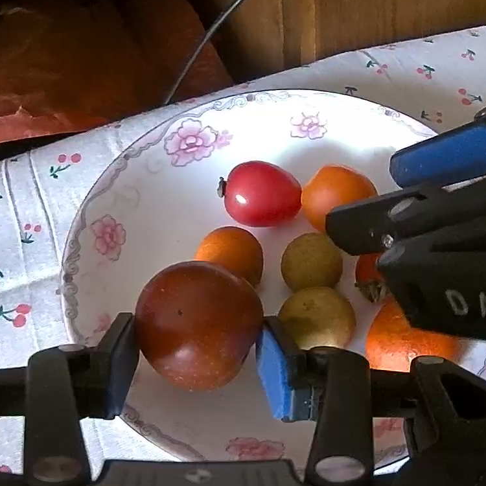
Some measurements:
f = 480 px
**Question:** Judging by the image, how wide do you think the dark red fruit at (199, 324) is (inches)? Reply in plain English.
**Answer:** To fit around the dark red fruit at (199, 324), the fingers should spread 1.5 in.

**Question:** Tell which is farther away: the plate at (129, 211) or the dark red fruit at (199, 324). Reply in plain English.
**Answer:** Between the dark red fruit at (199, 324) and the plate at (129, 211), the one that lies farther from the camera is the plate.

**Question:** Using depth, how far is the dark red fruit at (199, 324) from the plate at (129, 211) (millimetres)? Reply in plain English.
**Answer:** From the dark red fruit at (199, 324) to the plate at (129, 211) it is 95 mm.

